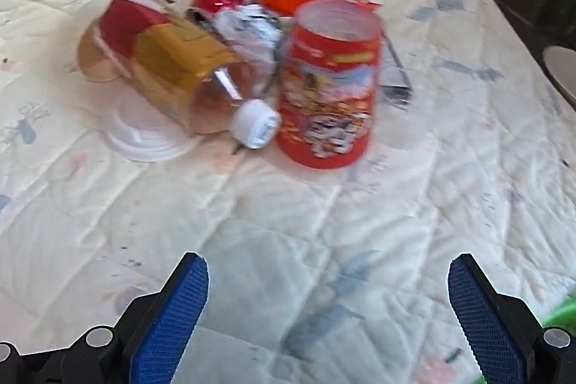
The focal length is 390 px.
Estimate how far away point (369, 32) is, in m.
0.22
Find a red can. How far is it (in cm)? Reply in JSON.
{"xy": [330, 69], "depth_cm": 22.5}
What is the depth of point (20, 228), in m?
0.21
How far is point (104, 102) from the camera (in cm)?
30.7
